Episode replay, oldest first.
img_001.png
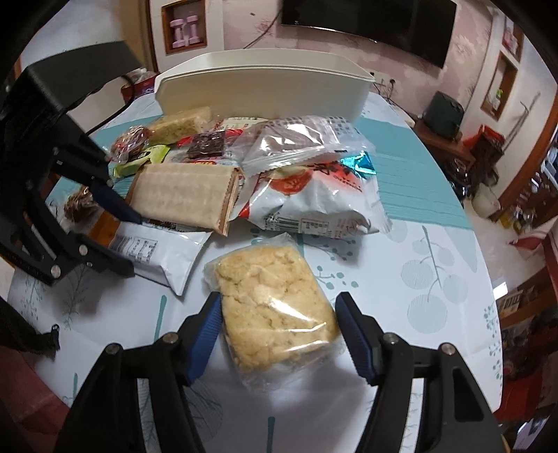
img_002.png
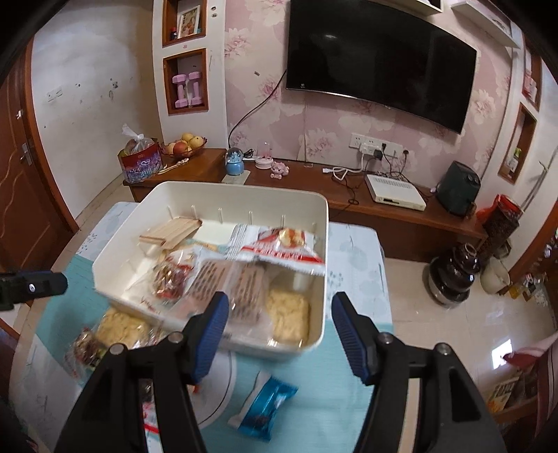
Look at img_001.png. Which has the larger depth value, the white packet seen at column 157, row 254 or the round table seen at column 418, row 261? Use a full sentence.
Measured from the camera, the farther of the white packet seen at column 157, row 254 and the round table seen at column 418, row 261 is the round table.

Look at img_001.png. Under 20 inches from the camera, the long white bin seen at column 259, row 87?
yes

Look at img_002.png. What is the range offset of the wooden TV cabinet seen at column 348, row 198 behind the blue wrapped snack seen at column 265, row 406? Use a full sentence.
Relative to the blue wrapped snack seen at column 265, row 406, the wooden TV cabinet seen at column 348, row 198 is further back by 32.3 inches.

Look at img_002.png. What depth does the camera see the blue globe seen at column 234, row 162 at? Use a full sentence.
The estimated depth of the blue globe seen at column 234, row 162 from the camera is 42.0 inches.

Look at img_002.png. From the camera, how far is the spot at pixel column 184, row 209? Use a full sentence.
The picture puts the spot at pixel column 184, row 209 at a depth of 15.5 inches.

